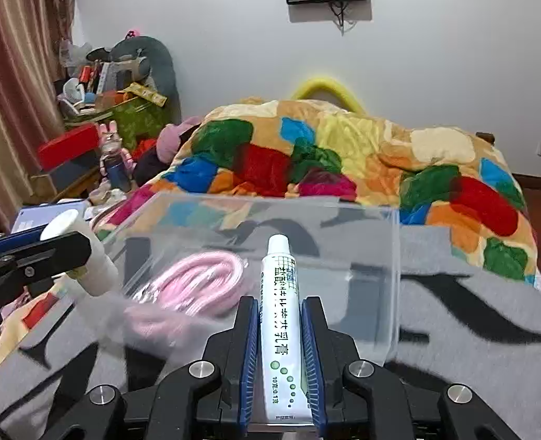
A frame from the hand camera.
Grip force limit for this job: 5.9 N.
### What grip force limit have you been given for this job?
5.9 N

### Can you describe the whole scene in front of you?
A pale, see-through bin with a pink coiled item inside sits on a grey and black patterned cloth. A long white object with small dark marks is upright between my gripper's fingers. Behind the bin are a multicoloured fabric, a pale wall and a cluttered pile of things on the left.

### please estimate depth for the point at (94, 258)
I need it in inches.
About 6.2 in.

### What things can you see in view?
I can see a pale bin, a pink coiled item, a long white object with dark marks, a grey and black patterned cloth, a multicoloured fabric, a curtain and a pile of clutter.

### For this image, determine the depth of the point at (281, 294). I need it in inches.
About 4.7 in.

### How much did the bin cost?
I can't tell the bin's price from a photo.

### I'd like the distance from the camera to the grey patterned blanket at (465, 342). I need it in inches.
About 8.7 in.

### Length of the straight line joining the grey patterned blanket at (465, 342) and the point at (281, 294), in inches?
About 7.9 in.

